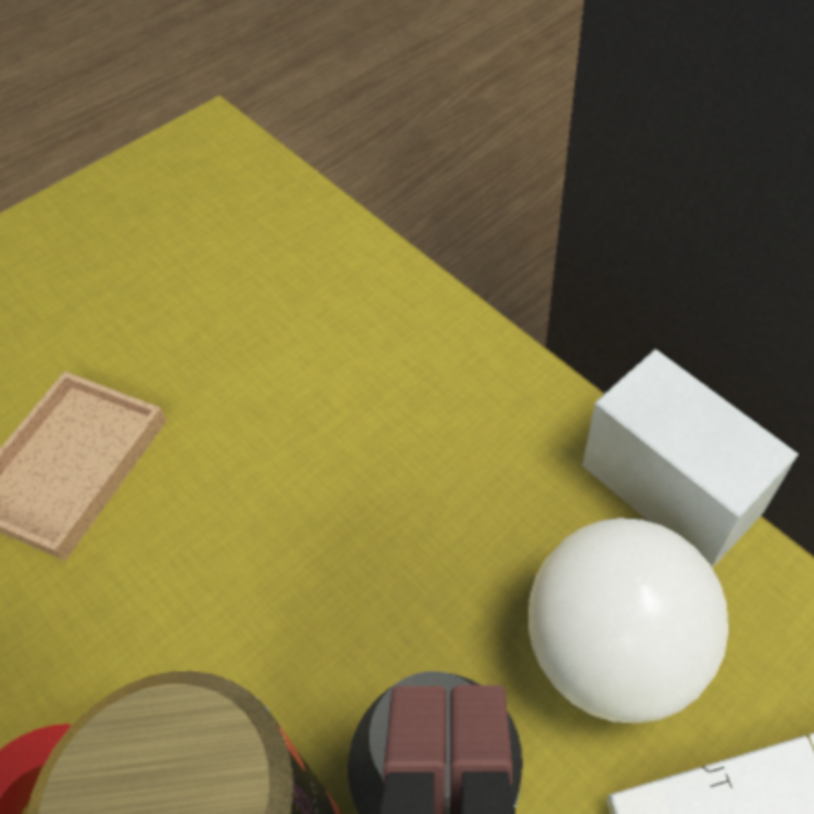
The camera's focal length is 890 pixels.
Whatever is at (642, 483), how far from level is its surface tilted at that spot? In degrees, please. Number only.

90

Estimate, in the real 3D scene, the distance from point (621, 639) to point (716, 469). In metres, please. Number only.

0.078

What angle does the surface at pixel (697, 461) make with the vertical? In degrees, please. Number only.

90

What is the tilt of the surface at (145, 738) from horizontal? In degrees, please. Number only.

0

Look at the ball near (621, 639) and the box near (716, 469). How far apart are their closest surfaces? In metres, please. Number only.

0.016

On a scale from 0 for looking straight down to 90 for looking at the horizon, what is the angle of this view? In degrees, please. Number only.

33

